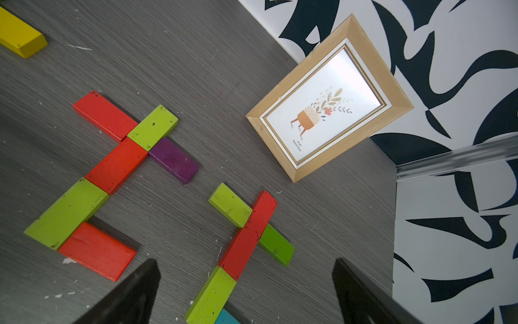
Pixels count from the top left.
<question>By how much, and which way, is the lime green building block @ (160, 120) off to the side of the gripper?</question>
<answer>left 11.9 cm</answer>
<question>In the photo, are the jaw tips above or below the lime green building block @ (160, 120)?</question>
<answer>below</answer>
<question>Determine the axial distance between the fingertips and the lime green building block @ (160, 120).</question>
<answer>around 17.4 cm</answer>
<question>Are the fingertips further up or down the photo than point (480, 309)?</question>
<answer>up</answer>
